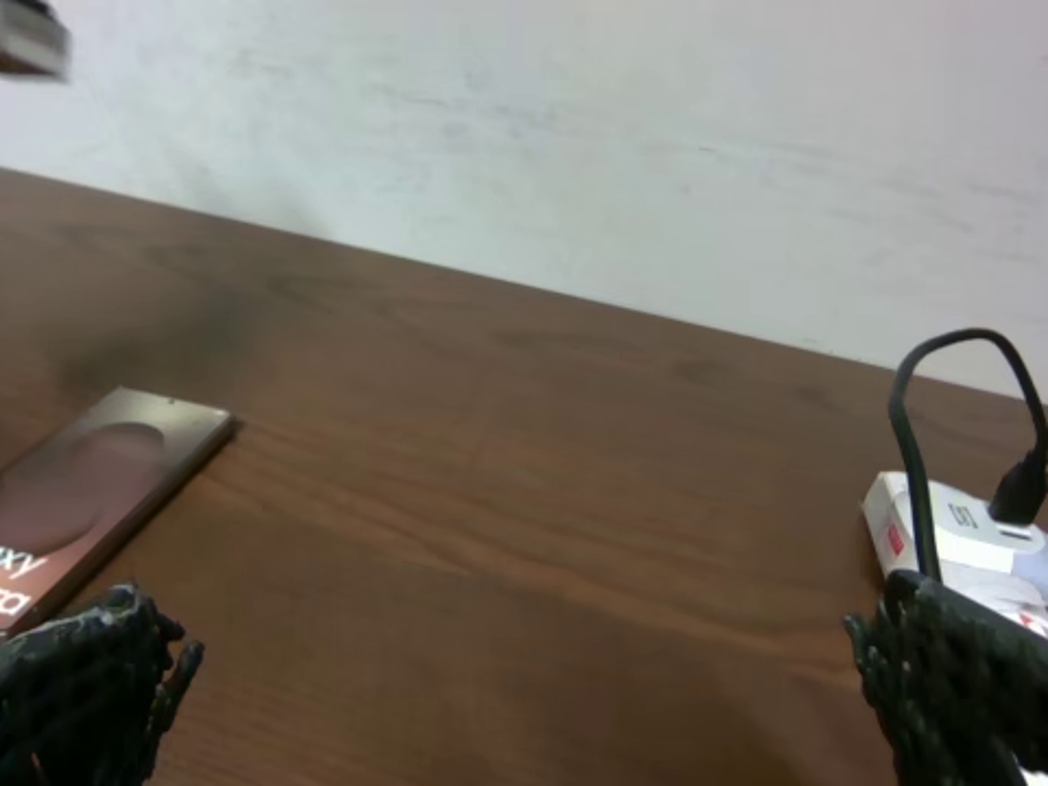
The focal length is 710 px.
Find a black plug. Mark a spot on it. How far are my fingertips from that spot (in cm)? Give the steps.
Where the fingertips would meet: at (498, 649), depth: about 9.5 cm
Black plug: at (1022, 490), depth: about 30.9 cm
Ahead = object depth - fingertip depth = 30.9 - 9.5 = 21.4 cm
Right of the fingertips: about 23.1 cm
Down from the fingertips: about 1.0 cm
Total distance = sqrt(ahead^2 + right^2 + down^2) = sqrt(21.4^2 + 23.1^2 + 1.0^2) = 31.5 cm
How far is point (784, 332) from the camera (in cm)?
58.0
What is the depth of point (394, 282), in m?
0.579
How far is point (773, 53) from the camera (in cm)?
48.9
